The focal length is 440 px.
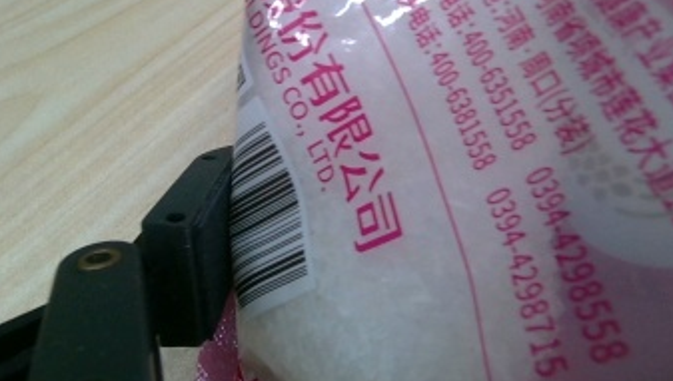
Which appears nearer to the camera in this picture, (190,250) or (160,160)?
(190,250)

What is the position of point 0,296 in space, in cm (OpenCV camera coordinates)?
(-7.7, 2.4, 10.1)

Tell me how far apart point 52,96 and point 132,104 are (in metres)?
0.02

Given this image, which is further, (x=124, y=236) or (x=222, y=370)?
(x=124, y=236)

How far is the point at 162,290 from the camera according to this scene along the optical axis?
7.5 centimetres

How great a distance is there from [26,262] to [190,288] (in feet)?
0.19

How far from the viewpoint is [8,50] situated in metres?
0.13

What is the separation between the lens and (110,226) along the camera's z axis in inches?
4.28

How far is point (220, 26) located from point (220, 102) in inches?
1.23

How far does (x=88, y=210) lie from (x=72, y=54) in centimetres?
5.6

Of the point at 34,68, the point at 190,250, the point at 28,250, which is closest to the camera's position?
the point at 190,250

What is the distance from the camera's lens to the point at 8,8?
0.14 metres

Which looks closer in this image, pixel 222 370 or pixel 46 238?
pixel 222 370

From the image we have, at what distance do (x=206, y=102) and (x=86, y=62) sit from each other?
42 millimetres

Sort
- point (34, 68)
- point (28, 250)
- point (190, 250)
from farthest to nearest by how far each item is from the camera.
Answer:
point (34, 68) > point (28, 250) > point (190, 250)

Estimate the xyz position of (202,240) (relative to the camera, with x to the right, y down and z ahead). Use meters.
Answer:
(-0.023, 0.008, 0.074)

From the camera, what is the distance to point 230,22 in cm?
14.0

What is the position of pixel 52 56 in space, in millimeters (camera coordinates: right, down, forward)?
(-88, -41, 133)

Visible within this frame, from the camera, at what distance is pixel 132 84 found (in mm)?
129

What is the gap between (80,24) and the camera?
139mm

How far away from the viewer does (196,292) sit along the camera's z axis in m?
0.07

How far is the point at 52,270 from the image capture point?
0.10 meters

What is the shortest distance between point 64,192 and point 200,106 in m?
0.04
